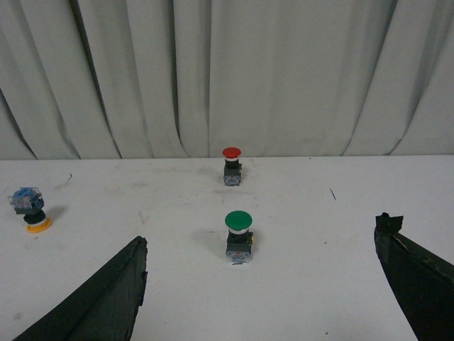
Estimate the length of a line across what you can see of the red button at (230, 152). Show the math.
True size ≈ 3.6 cm
Edge pixels: (223, 152), (240, 152)
Size in pixels = 240 - 223 = 17 px
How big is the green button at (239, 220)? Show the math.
True size ≈ 3.8 cm
Edge pixels: (225, 220), (252, 220)
Size in pixels = 252 - 225 = 27 px
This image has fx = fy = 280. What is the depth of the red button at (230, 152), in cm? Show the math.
Depth = focal length × true size / size in pixels = 280 × 3.6 / 17 = 59.3 cm
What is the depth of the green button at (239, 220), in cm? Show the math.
Depth = focal length × true size / size in pixels = 280 × 3.8 / 27 = 39.4 cm
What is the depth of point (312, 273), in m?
0.41
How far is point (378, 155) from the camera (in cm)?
70.9
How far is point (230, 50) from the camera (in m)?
0.55
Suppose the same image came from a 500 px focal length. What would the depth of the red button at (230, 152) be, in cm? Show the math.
Depth = focal length × true size / size in pixels = 500 × 3.6 / 17 = 105.9 cm
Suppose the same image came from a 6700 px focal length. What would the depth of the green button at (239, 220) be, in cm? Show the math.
Depth = focal length × true size / size in pixels = 6700 × 3.8 / 27 = 943.0 cm
